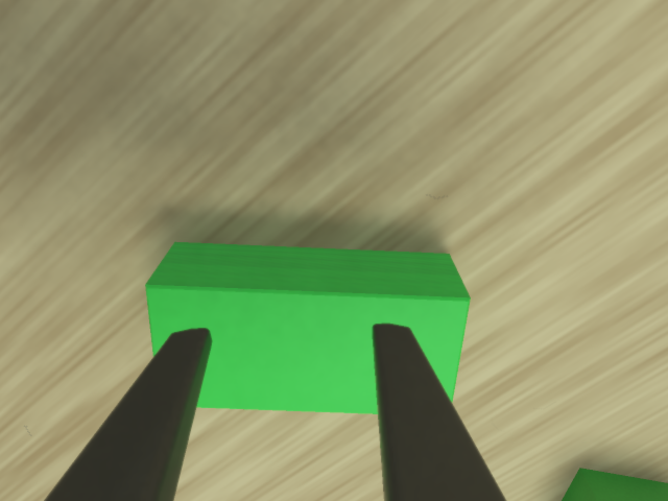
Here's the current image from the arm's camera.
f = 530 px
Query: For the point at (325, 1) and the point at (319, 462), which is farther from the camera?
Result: point at (319, 462)
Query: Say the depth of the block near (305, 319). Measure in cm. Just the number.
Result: 11.5
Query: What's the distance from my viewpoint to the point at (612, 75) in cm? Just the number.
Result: 11.7
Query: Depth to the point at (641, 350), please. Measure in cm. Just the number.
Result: 14.7
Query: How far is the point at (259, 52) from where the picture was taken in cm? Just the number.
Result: 11.5
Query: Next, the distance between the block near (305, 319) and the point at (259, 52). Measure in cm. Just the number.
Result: 5.9
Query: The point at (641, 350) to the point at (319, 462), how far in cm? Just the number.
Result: 9.9
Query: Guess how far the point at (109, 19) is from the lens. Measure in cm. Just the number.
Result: 11.3
